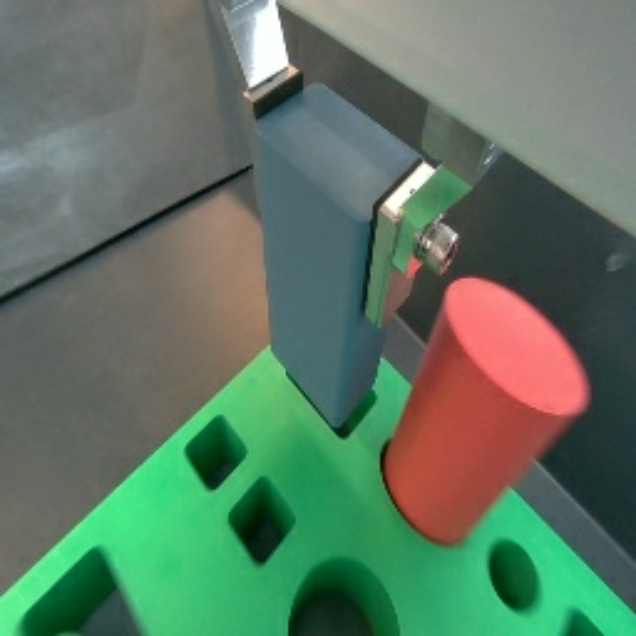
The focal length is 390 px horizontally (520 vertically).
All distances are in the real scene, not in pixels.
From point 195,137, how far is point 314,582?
13.20 inches

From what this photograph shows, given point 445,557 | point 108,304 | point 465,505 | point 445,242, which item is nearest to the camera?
point 445,242

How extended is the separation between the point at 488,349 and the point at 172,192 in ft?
1.099

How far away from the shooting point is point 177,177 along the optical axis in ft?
1.274

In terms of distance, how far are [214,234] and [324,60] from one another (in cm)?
15.5

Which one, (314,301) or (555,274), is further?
(555,274)

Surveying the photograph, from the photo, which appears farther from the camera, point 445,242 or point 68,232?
point 68,232

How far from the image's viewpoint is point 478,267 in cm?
28.8

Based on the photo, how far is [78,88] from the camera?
1.137 ft

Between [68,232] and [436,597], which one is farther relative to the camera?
[68,232]

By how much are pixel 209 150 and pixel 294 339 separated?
0.955ft

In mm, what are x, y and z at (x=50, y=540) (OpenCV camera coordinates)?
(-157, 101, 233)

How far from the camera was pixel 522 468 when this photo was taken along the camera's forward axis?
0.150m

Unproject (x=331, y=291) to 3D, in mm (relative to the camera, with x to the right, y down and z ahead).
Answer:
(7, -7, 135)

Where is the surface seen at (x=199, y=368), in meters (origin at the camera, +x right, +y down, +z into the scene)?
(-0.086, 0.030, 0.301)

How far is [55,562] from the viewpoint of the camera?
18.3cm

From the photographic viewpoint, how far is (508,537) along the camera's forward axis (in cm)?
20.7

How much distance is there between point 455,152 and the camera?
0.097 meters

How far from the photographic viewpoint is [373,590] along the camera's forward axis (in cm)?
20.0

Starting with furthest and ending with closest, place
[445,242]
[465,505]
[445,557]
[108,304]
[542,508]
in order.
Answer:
[108,304] → [542,508] → [445,557] → [465,505] → [445,242]

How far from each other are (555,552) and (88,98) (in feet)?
1.440

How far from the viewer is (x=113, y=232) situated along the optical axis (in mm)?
356

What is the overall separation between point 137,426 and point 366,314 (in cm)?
20.6
